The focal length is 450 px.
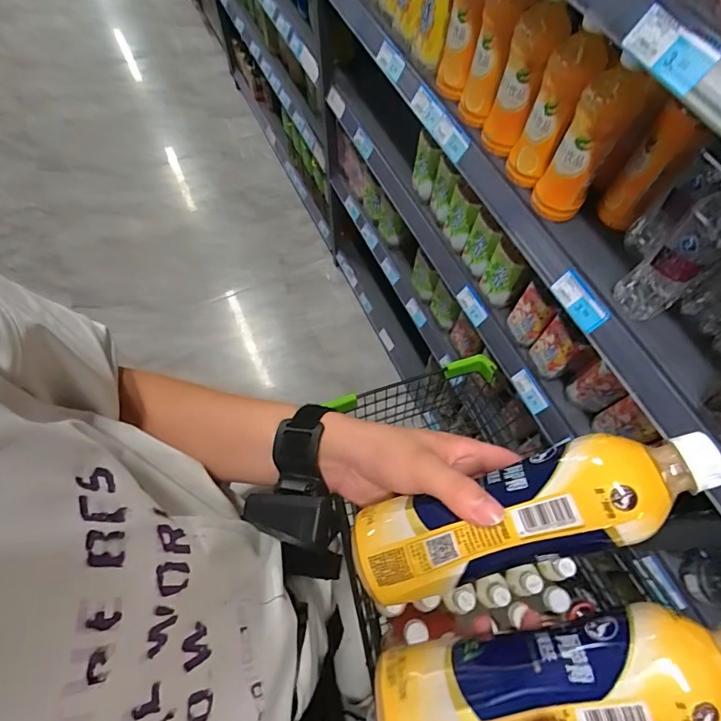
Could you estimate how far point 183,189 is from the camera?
221.6cm

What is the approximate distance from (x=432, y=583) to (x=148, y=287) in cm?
192.1

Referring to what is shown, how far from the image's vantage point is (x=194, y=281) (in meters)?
1.892

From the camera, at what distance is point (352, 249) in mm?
1744

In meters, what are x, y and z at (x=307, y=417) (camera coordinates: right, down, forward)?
(-0.040, 0.043, 0.337)

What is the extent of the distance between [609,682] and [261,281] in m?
1.791

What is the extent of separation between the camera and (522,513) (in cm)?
25.9

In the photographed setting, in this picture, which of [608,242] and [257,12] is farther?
[257,12]

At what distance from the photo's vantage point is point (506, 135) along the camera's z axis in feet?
2.148

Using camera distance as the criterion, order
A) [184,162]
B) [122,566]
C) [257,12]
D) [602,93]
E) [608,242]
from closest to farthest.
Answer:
[122,566], [602,93], [608,242], [257,12], [184,162]

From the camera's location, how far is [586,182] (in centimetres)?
57.1

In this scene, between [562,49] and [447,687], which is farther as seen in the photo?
[562,49]

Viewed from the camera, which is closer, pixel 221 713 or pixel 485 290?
pixel 221 713

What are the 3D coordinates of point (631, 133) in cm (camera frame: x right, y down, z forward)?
(32.0, -26.9, 53.4)

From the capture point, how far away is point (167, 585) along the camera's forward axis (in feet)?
0.735

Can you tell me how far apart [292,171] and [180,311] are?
2.683 feet

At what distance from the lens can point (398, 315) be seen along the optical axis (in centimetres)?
163.6

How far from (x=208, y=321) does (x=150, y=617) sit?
5.586ft

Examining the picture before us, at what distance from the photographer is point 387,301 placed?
66.18 inches

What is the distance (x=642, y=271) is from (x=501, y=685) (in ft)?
1.546

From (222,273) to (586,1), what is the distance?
165.7cm

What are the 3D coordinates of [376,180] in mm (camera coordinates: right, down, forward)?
(43, -472, 1182)

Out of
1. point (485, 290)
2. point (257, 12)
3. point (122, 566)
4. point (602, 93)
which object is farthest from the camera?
point (257, 12)
